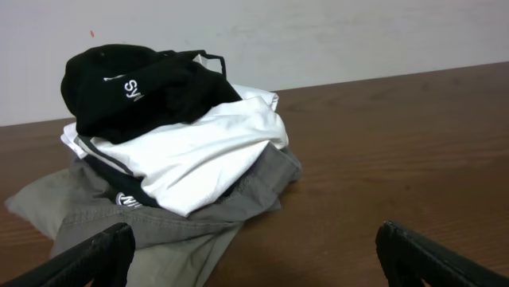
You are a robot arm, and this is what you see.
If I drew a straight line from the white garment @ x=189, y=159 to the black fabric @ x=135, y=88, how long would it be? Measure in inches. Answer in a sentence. I'd say 3.2 inches.
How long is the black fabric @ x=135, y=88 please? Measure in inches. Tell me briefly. Looks like 6.6 inches.
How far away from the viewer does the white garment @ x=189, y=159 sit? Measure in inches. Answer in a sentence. I'd say 9.8 inches.
